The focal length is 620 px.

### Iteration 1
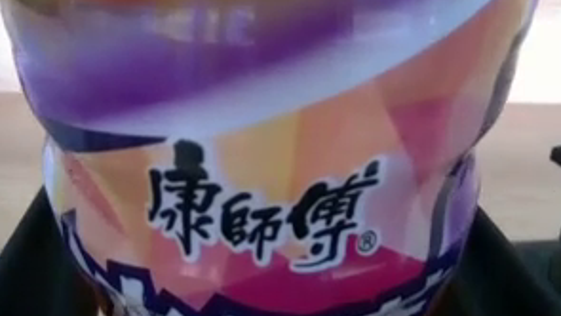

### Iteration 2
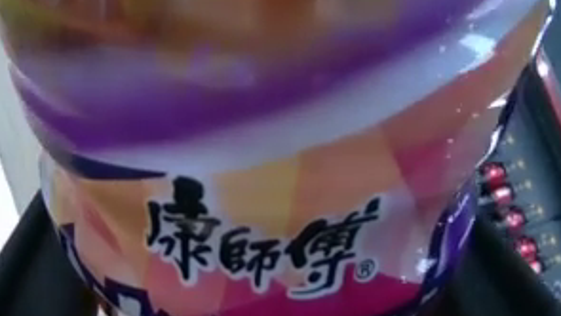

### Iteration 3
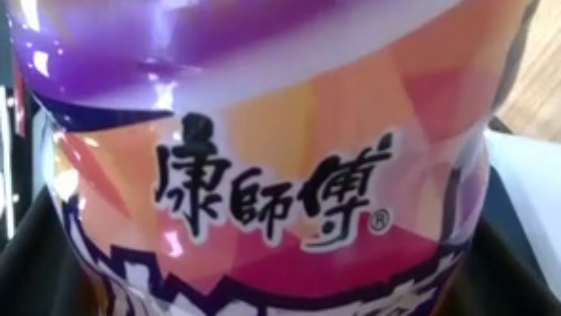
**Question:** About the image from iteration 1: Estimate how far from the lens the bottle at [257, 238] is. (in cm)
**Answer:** 7.0 cm.

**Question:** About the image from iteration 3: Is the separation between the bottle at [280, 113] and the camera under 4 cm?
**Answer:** No.

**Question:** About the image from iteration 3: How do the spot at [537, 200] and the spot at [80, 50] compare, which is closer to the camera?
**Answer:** The spot at [80, 50].

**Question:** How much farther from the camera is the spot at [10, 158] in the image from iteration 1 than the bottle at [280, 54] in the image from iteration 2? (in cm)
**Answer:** 41.4 cm.

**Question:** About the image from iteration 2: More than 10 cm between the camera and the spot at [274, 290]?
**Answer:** No.

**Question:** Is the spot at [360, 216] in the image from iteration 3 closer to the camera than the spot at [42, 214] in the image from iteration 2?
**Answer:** Yes.

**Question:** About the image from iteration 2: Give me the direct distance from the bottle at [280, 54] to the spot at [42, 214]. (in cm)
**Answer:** 5.8 cm.

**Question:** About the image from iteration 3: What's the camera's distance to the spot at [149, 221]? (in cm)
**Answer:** 6.8 cm.

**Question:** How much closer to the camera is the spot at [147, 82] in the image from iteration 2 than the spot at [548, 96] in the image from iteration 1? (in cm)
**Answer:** 52.1 cm.

